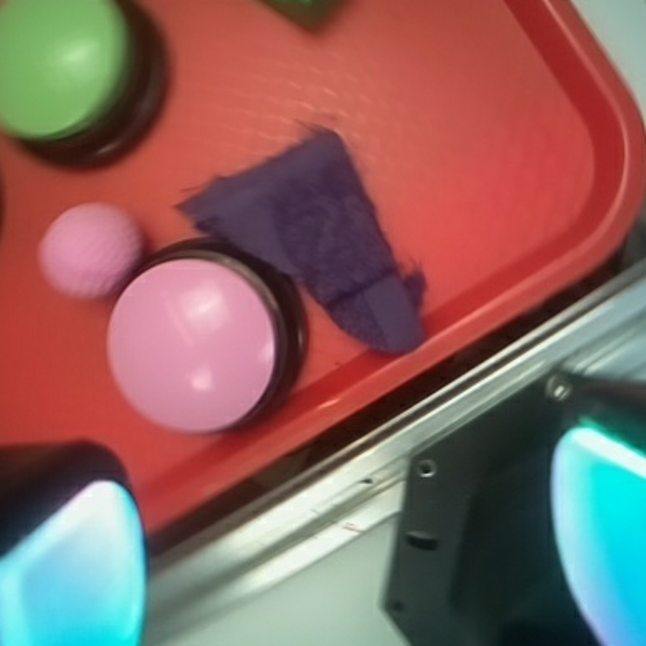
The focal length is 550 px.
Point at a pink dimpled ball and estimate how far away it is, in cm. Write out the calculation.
Position in the image: (92, 245)
Endpoints: (69, 294), (113, 205)
Size in pixels = √((113 − 69)² + (294 − 205)²) = 99 px
True size ≈ 4.4 cm
Depth = focal length × true size ÷ size in pixels = 550 × 4.4 ÷ 99 = 24.4 cm
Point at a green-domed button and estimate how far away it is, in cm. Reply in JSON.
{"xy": [51, 52], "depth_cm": 23.1}
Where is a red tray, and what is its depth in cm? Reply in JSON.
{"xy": [482, 111], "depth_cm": 24.2}
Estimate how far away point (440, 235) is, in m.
0.243
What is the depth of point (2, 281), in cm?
26.8
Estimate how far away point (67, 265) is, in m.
0.235
